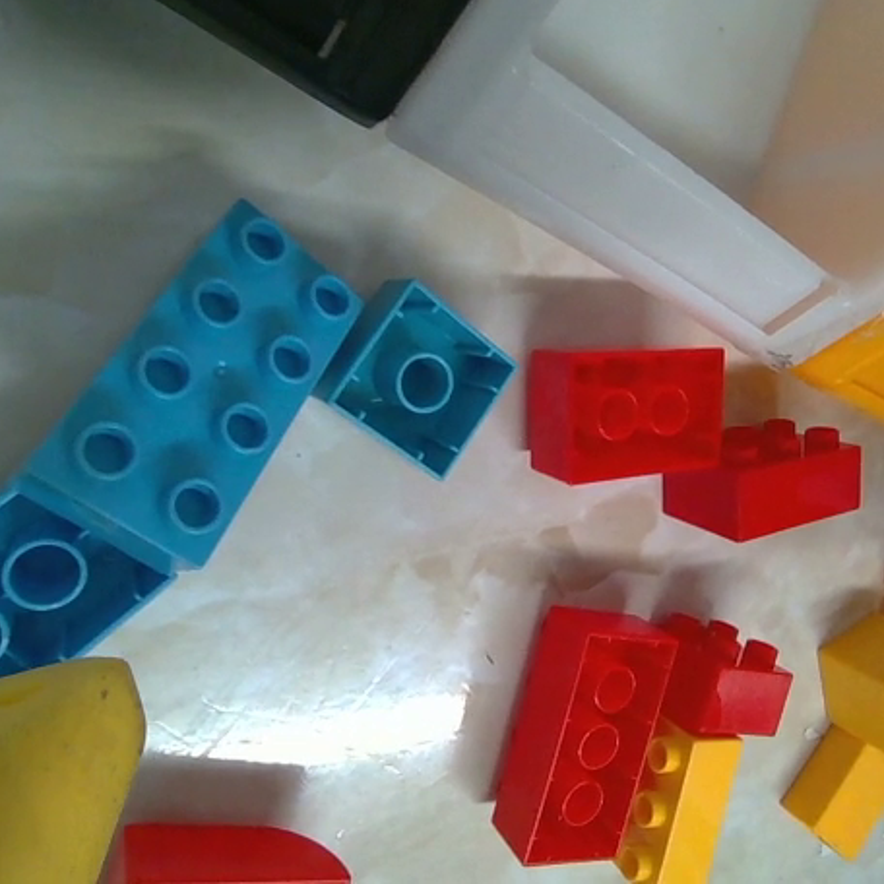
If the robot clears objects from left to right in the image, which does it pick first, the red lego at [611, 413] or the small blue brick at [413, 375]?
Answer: the small blue brick
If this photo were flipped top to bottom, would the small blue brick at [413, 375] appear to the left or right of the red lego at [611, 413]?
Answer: left
